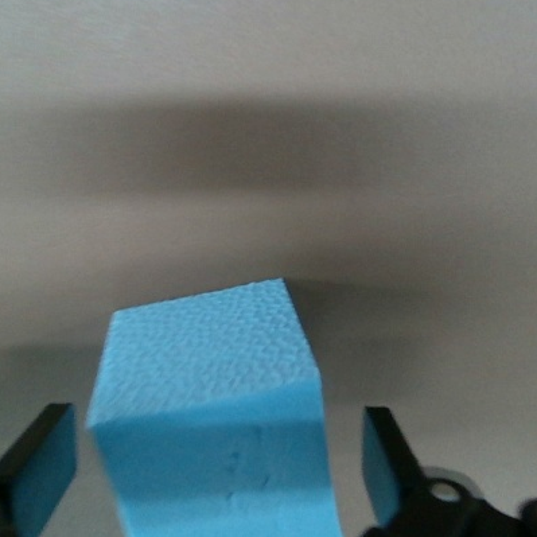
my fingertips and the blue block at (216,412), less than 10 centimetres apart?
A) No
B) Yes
B)
